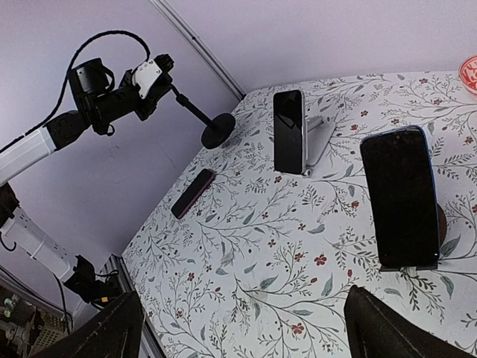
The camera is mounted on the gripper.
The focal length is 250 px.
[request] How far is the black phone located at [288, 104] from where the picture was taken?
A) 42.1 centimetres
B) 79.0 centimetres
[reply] A
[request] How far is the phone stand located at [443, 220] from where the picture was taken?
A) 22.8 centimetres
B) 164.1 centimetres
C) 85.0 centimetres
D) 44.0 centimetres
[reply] A
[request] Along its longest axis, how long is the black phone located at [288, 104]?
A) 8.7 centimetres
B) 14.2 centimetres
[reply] B
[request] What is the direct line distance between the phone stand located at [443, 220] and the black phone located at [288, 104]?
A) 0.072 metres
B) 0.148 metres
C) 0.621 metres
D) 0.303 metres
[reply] D
